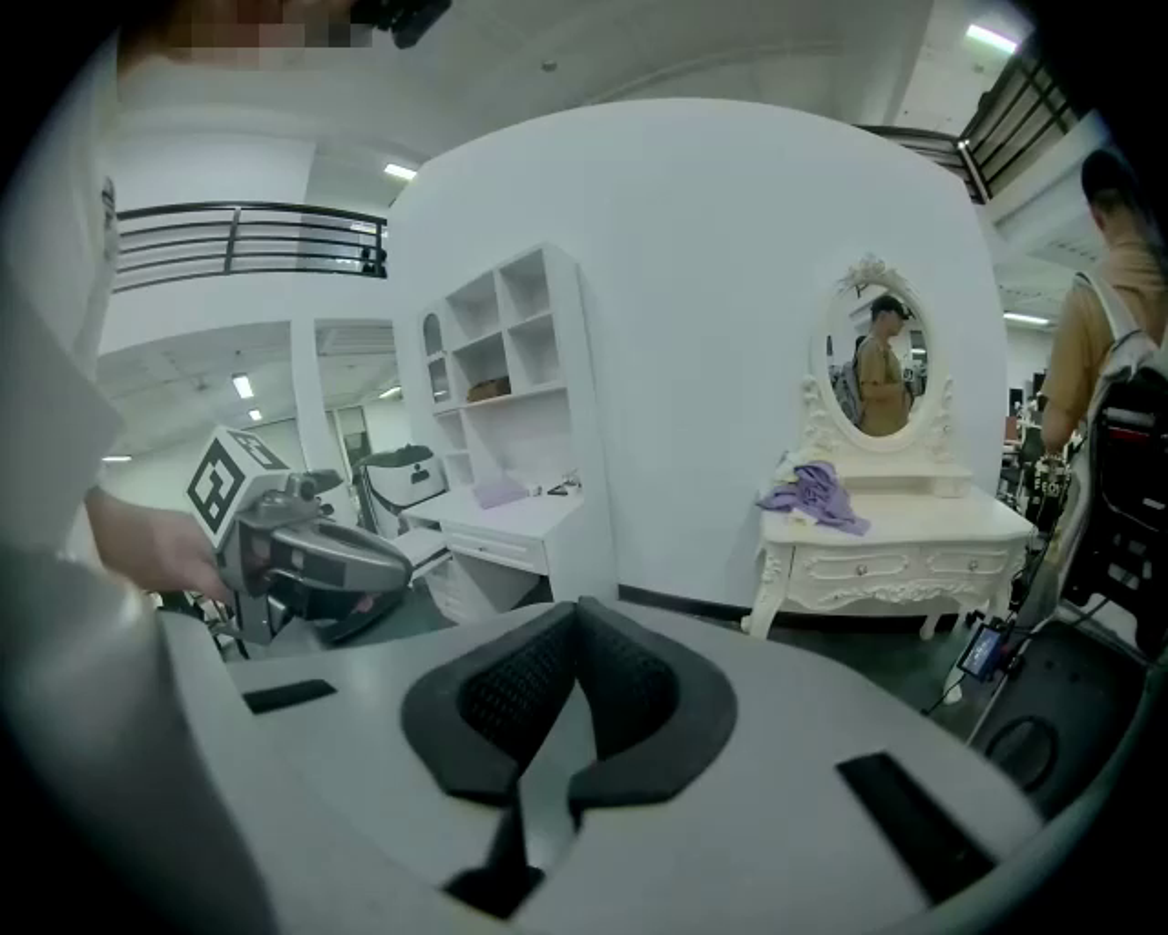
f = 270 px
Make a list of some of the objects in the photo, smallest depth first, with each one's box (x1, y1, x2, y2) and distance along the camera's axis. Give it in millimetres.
- purple cloth: [757, 462, 871, 535], 683 mm
- white desk with shelves: [403, 245, 617, 623], 1236 mm
- purple cloth: [473, 475, 527, 510], 1348 mm
- brown basket: [467, 376, 511, 404], 1404 mm

